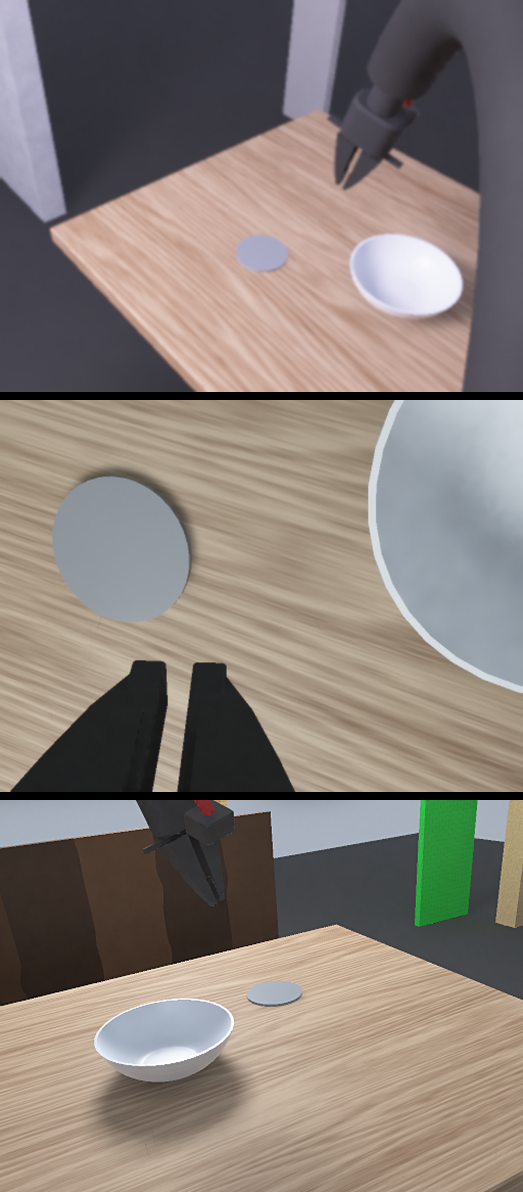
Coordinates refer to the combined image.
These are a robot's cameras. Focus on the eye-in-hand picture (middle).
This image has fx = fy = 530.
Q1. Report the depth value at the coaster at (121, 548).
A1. 29.5 cm

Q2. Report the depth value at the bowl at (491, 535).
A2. 24.8 cm

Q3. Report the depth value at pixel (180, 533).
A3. 28.4 cm

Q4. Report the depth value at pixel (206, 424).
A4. 26.5 cm

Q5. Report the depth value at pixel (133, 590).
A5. 30.3 cm

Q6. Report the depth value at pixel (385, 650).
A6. 28.4 cm

